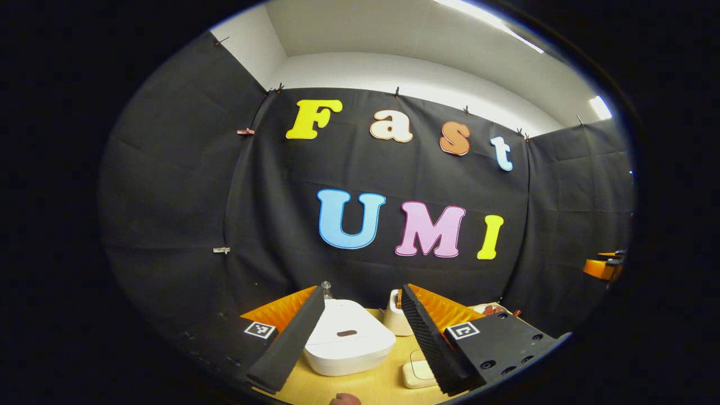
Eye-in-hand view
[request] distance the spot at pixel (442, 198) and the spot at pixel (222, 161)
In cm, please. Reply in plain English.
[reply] ~117.6 cm
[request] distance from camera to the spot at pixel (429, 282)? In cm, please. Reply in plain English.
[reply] Its depth is about 80.2 cm.
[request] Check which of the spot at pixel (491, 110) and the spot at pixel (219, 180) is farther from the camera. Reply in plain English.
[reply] The spot at pixel (491, 110), by depth.
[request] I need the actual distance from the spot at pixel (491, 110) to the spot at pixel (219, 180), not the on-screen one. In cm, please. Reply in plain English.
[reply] Somewhere around 196.8 cm.
